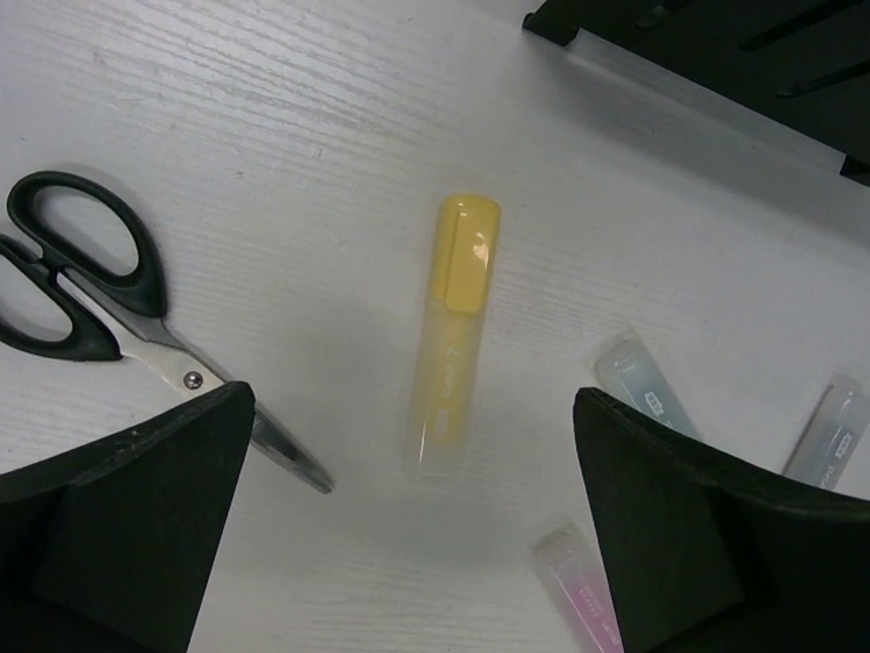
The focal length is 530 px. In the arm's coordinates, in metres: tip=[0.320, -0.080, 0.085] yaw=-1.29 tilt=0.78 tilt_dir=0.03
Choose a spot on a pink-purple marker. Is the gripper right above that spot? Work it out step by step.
Pink-purple marker: at (568, 570)
Going straight down, the gripper lands at: (375, 355)
Offset right in the picture ≈ 0.089 m
Offset up in the picture ≈ -0.104 m
Picture right, in the arm's axes = (cos(yaw), sin(yaw)) = (cos(-1.29), sin(-1.29)) = (0.277, -0.961)
Picture up, in the arm's axes = (-sin(yaw), cos(yaw)) = (0.961, 0.277)
Move = offset right × picture right + offset up × picture up = 0.089 × (0.277, -0.961) + (-0.104) × (0.961, 0.277) = (-0.075, -0.114) m
Goal = tip + move = (0.320, -0.080) + (-0.075, -0.114) = (0.245, -0.194) m
Distance to move = √((-0.075)² + (-0.114)²) = 0.136 m
Lined up (within 0.02 m)? 0.136 ≥ 0.02, so no
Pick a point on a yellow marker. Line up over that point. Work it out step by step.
Yellow marker: at (469, 218)
Going straight down, the gripper lands at: (375, 355)
Offset right in the picture ≈ 0.035 m
Offset up in the picture ≈ 0.053 m
Picture right, in the arm's axes = (cos(yaw), sin(yaw)) = (cos(-1.29), sin(-1.29)) = (0.277, -0.961)
Picture up, in the arm's axes = (-sin(yaw), cos(yaw)) = (0.961, 0.277)
Move = offset right × picture right + offset up × picture up = 0.035 × (0.277, -0.961) + 0.053 × (0.961, 0.277) = (0.061, -0.019) m
Goal = tip + move = (0.320, -0.080) + (0.061, -0.019) = (0.381, -0.099) m
Distance to move = √(0.061² + (-0.019)²) = 0.064 m
Lined up already (within 0.02 m)? 0.064 ≥ 0.02, so no
